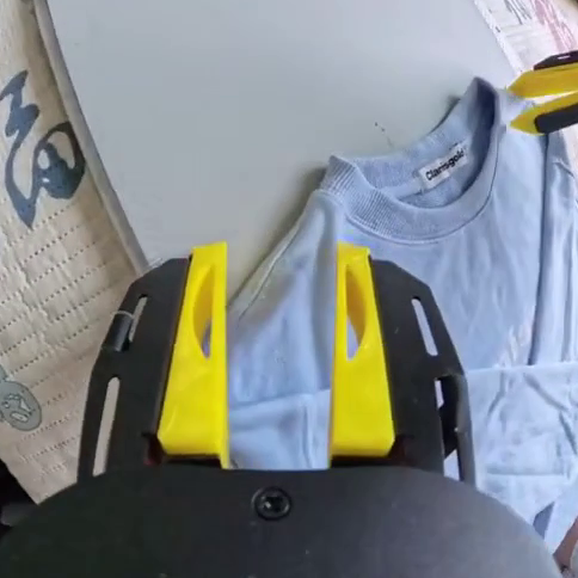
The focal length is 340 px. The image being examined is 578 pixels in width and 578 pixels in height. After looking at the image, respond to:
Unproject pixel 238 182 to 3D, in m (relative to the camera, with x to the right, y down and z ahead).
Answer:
(-0.033, -0.069, 0.209)

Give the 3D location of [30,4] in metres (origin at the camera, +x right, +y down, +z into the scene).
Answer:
(-0.215, -0.224, 0.154)

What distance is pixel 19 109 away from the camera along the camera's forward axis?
16.9 cm

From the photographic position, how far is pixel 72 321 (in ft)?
0.65

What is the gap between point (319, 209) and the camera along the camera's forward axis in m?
0.21

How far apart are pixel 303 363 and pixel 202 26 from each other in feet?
0.84

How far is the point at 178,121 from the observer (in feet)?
0.63

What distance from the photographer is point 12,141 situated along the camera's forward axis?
0.17m

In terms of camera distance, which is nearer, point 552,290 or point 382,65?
point 382,65

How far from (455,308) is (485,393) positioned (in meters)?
0.10

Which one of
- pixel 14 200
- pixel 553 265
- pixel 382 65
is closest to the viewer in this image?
pixel 14 200

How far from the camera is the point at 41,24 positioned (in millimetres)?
155

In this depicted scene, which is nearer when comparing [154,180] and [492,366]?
[154,180]

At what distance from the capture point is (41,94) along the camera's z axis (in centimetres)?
17.3

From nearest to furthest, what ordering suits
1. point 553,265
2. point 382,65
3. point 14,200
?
point 14,200 → point 382,65 → point 553,265

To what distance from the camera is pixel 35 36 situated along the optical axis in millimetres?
162

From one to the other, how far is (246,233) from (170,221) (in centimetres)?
4.9

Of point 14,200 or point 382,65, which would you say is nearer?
point 14,200

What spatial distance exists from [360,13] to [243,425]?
36.3 centimetres

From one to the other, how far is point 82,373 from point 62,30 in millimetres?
243

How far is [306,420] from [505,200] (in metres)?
0.29

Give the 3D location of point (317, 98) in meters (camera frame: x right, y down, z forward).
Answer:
(0.022, -0.144, 0.228)

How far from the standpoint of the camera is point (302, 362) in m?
0.23
